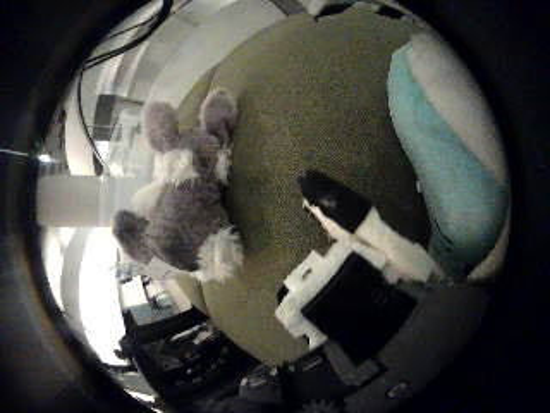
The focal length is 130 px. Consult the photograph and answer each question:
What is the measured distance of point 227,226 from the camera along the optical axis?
4.20 inches

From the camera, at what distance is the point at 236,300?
0.140 m

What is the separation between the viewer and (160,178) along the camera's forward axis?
3.57 inches

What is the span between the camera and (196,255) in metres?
0.085

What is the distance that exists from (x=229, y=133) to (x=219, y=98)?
42 mm

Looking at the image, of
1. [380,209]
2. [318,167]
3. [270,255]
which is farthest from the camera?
[270,255]

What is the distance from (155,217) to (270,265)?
10.3 centimetres

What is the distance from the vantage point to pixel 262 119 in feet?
0.351

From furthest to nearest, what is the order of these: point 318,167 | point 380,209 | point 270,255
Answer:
point 270,255
point 318,167
point 380,209

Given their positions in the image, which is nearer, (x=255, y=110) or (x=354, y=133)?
(x=354, y=133)

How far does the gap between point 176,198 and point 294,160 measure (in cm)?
9.5

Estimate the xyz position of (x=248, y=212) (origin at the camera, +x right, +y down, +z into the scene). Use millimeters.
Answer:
(-22, 8, 115)

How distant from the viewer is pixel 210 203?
105mm

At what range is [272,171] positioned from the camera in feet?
0.329

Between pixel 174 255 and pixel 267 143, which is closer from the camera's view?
pixel 174 255

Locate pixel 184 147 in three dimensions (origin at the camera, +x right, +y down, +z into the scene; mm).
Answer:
(-74, -48, 91)

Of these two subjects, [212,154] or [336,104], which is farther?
[212,154]

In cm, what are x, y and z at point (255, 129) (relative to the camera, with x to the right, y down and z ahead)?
(-1.6, -6.9, 11.1)

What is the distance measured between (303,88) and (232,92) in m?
0.118

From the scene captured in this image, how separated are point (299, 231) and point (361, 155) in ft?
0.208

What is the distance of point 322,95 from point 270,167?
0.071m

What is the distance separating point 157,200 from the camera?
8.5cm

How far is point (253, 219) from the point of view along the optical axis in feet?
0.366
